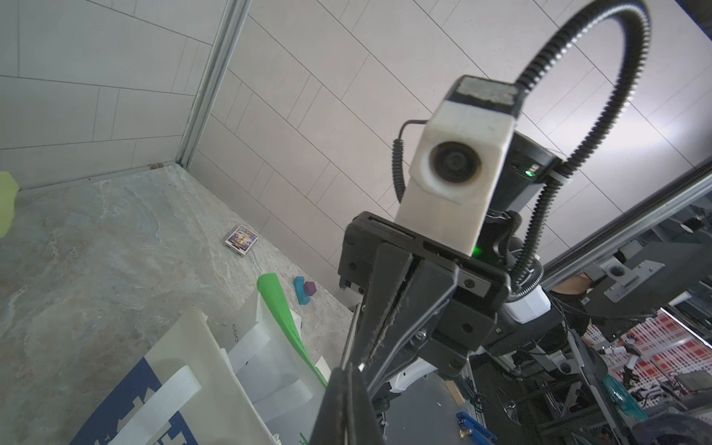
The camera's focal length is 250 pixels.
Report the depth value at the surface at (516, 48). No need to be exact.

51 centimetres

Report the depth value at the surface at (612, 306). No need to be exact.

51 centimetres

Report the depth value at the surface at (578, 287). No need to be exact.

62 centimetres

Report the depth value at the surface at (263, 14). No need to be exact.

59 centimetres

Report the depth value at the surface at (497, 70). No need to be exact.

53 centimetres

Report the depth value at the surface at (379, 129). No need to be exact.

63 centimetres

